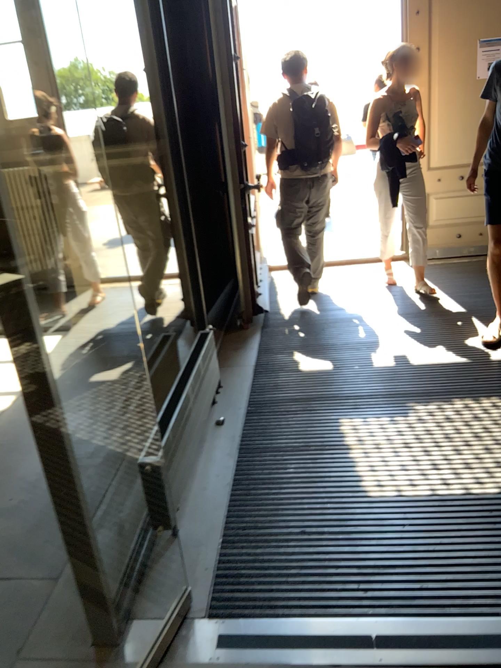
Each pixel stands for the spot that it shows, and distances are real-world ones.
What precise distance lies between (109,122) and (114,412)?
1869mm

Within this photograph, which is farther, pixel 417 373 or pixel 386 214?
pixel 386 214

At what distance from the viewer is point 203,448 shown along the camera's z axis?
2.59m

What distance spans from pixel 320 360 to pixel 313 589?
5.57ft

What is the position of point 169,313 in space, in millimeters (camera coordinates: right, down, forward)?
(-585, -99, 4098)

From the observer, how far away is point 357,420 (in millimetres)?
2691

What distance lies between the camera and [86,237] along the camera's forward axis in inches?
154

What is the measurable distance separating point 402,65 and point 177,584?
11.4 feet

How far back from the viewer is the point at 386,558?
1.87 meters

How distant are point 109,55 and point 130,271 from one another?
1.42 m

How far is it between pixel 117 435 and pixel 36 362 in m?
1.57

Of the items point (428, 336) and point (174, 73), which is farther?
point (174, 73)

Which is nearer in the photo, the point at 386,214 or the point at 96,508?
the point at 96,508

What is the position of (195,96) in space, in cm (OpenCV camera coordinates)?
(-40, -173, 420)

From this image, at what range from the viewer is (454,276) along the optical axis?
450 cm

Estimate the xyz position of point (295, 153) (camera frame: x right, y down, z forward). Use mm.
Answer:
(325, -1232, 3986)

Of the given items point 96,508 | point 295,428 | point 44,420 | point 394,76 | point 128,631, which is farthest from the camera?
point 394,76

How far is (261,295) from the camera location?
159 inches

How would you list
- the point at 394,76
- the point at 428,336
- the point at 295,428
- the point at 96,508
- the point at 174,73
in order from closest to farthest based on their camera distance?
the point at 96,508, the point at 295,428, the point at 428,336, the point at 394,76, the point at 174,73

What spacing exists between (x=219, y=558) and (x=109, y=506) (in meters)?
0.53

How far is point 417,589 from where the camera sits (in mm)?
1737

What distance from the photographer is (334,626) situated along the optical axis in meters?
1.64

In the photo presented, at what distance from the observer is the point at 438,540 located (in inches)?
75.5
